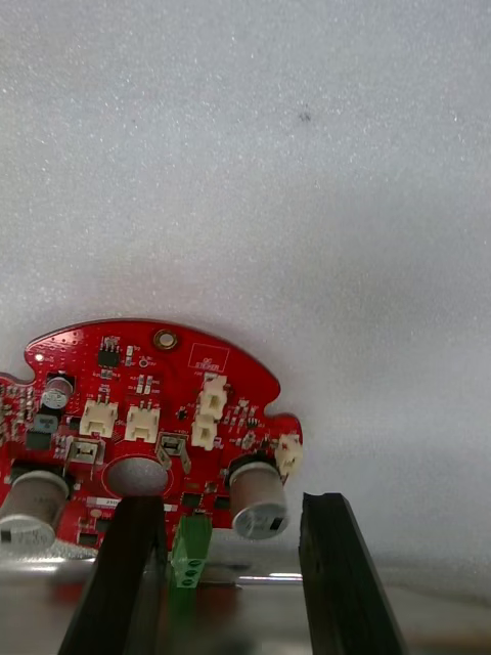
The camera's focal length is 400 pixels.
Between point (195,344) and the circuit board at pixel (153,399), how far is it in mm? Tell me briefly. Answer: Straight line: 20 millimetres.
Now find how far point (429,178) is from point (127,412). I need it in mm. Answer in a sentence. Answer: I'd say 104 millimetres.
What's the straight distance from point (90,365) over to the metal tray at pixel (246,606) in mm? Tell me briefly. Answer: ~104 millimetres
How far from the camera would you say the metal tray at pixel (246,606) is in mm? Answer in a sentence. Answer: Its depth is about 139 millimetres.
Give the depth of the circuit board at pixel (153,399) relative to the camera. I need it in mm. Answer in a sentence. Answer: It's about 108 millimetres away.
